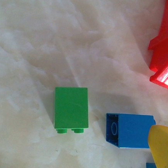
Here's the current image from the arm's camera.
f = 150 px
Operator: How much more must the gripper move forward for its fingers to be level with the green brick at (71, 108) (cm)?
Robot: Only counting the approach direction, the green brick at (71, 108) is forward of the fingertip plane by 4.5 centimetres.
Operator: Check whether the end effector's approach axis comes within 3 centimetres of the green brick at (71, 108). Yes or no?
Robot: yes
